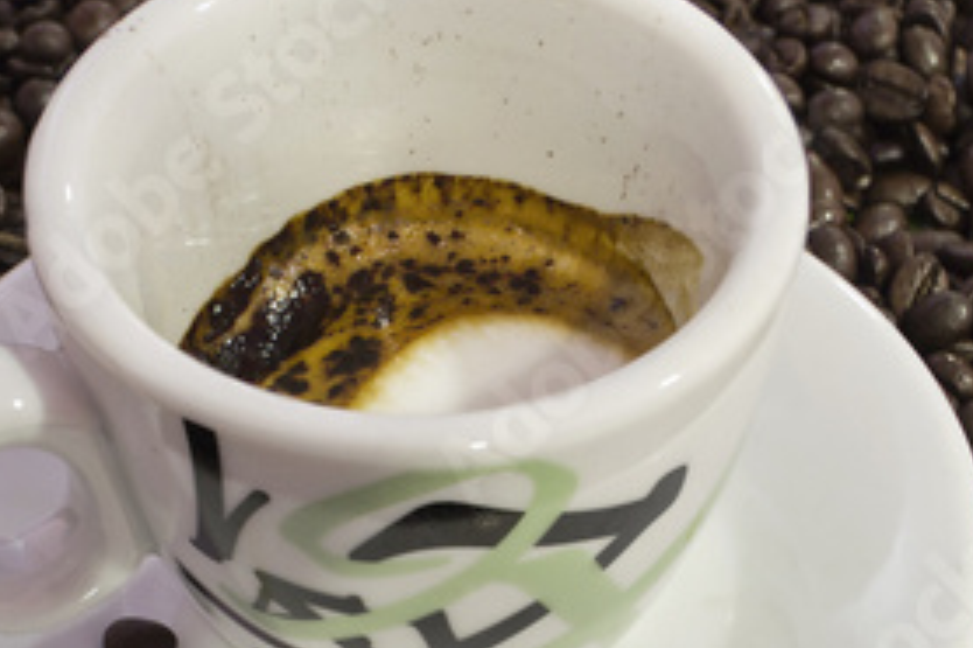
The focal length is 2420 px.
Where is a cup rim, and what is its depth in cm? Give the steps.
Pixel: (411, 432)
Opposite edges: (26, 215), (803, 208)
Apparent span = √((803 - 26)² + (215 - 208)²) = 777 px
Physical span ≈ 6.9 cm
Depth = focal length × physical span / apparent span = 2420 × 6.9 / 777 = 21.5 cm
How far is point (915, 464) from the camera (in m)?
0.27
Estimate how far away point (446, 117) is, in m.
0.26
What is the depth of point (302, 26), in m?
0.25
